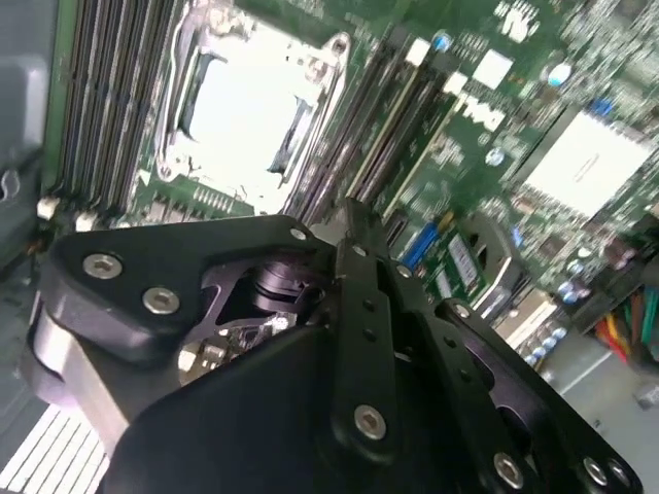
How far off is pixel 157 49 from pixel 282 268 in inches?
5.23

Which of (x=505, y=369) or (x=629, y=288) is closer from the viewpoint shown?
(x=505, y=369)

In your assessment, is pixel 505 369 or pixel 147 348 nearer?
pixel 147 348

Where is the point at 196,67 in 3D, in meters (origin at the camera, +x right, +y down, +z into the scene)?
(-0.060, -0.080, 0.183)

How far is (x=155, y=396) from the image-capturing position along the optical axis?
0.223 feet

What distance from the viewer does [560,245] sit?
9.00 inches

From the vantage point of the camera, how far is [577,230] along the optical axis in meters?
0.22

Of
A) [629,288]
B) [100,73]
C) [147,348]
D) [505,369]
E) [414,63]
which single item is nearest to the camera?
[147,348]

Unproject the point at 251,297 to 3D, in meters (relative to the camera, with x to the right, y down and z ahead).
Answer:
(-0.021, 0.015, 0.112)

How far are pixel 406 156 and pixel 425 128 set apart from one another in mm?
19

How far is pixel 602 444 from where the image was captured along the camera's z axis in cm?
9.1

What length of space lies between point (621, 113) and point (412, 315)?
165 mm

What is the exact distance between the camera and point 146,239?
87mm

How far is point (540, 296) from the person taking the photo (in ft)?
0.78

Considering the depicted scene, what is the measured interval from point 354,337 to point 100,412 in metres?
0.05

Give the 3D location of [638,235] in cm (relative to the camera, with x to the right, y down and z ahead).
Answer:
(17.0, -0.5, 22.1)

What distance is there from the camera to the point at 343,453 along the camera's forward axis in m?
0.06

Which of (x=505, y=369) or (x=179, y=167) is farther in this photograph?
(x=179, y=167)

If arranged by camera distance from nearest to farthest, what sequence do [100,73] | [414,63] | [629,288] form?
[414,63] < [100,73] < [629,288]

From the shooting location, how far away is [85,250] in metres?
0.08

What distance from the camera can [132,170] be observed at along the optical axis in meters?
0.22

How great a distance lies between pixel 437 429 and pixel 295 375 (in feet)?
0.10

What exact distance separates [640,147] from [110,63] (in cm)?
25.1
